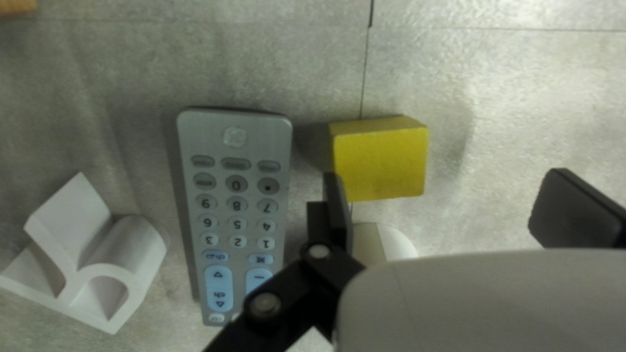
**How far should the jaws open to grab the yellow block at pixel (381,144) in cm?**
4cm

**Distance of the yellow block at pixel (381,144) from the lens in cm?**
Maybe 15cm.

